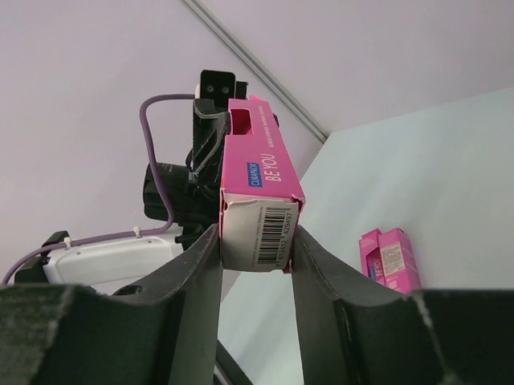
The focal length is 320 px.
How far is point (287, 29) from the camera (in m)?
0.76
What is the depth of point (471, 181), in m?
0.50
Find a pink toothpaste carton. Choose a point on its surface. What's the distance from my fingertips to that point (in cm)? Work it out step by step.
Where the fingertips would meet: pixel (257, 230), depth: about 14.9 cm
Pink toothpaste carton: pixel (263, 198), depth: about 11.8 cm
Forward = object depth - fingertip depth = 11.8 - 14.9 = -3.1 cm
Right of the fingertips: about 0.2 cm
Down from the fingertips: about -1.5 cm
Total distance = sqrt(forward^2 + right^2 + down^2) = sqrt((-3.1)^2 + 0.2^2 + (-1.5)^2) = 3.4 cm
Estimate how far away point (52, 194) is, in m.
0.74
